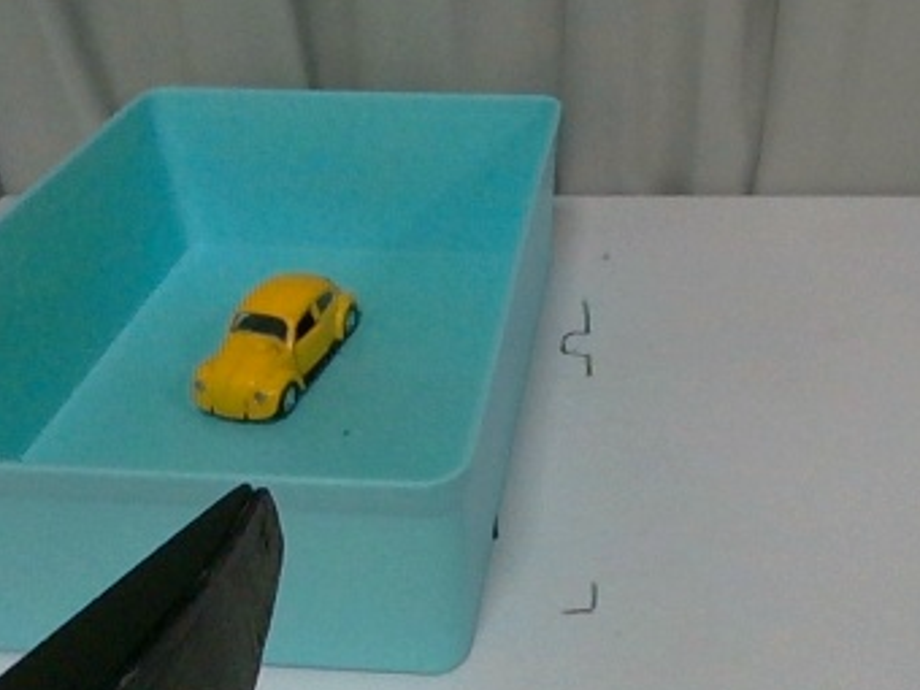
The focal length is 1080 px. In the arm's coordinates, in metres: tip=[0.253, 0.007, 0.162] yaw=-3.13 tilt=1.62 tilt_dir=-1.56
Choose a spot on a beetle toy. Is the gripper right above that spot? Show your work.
Beetle toy: pixel (274, 345)
Spot straight below the gripper: below the image
Gap right in the image ≈ -0.153 m
Gap up in the image ≈ 0.345 m
Image right, in the arm's axes = (cos(yaw), sin(yaw)) = (cos(-3.13), sin(-3.13)) = (-1.000, -0.012)
Image up, in the arm's axes = (-sin(yaw), cos(yaw)) = (0.012, -1.000)
Move = gap right · image right + gap up · image up = -0.153 · (-1.000, -0.012) + 0.345 · (0.012, -1.000) = (0.157, -0.343) m
Goal = tip + move = (0.253, 0.007) + (0.157, -0.343) = (0.410, -0.336) m
Length of the move = √(0.157² + (-0.343)²) = 0.377 m
Lined up (within 0.02 m)? 0.377 ≥ 0.02, so no
